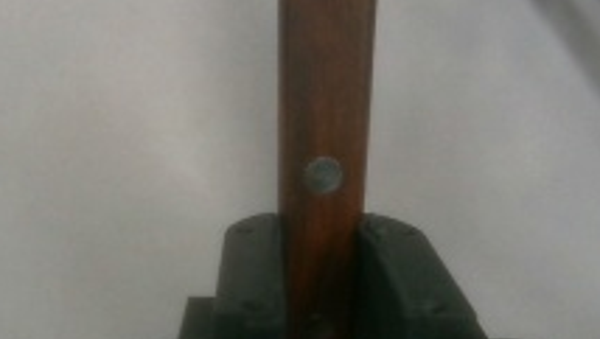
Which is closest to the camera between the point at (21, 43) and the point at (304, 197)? the point at (304, 197)
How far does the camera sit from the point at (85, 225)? approx. 13.6 centimetres
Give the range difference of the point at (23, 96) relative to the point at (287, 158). approx. 5.7 centimetres
